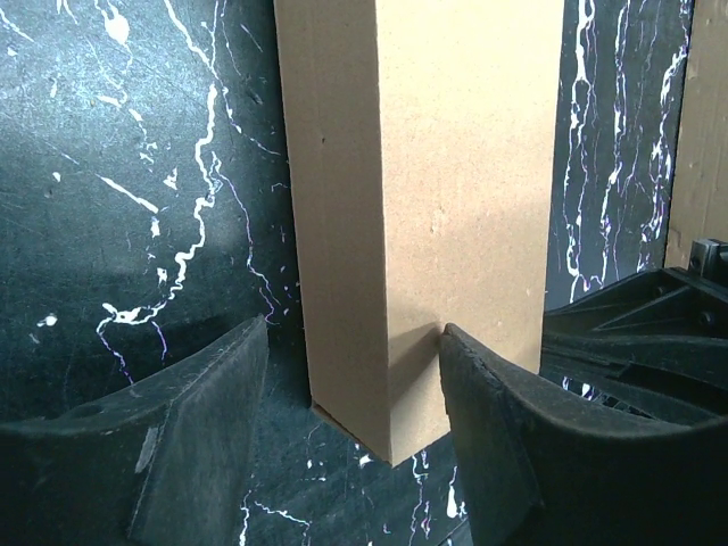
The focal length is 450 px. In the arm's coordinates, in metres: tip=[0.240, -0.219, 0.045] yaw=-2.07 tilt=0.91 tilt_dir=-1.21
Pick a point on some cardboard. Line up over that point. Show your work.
Cardboard: pixel (421, 102)
Going straight down, the gripper lands at: (350, 332)
Gap right in the image ≈ 0.008 m
Gap up in the image ≈ 0.071 m
Image right, in the arm's axes = (cos(yaw), sin(yaw)) = (cos(-2.07), sin(-2.07)) = (-0.479, -0.878)
Image up, in the arm's axes = (-sin(yaw), cos(yaw)) = (0.878, -0.479)
Move = gap right × image right + gap up × image up = 0.008 × (-0.479, -0.878) + 0.071 × (0.878, -0.479) = (0.059, -0.041) m
New position = tip + move = (0.240, -0.219) + (0.059, -0.041) = (0.299, -0.260) m
Length of the move = √(0.059² + (-0.041)²) = 0.072 m
Lined up before the move (within 0.02 m)? 0.072 ≥ 0.02, so no
